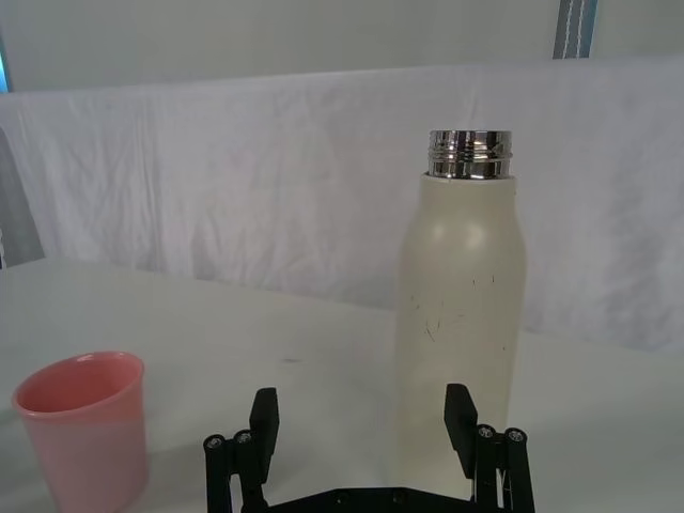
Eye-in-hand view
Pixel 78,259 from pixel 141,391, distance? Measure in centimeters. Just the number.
73.6
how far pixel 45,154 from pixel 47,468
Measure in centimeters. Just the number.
79.1
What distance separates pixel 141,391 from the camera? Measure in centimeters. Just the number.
26.2
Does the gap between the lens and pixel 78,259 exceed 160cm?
No
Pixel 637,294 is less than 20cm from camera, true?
No
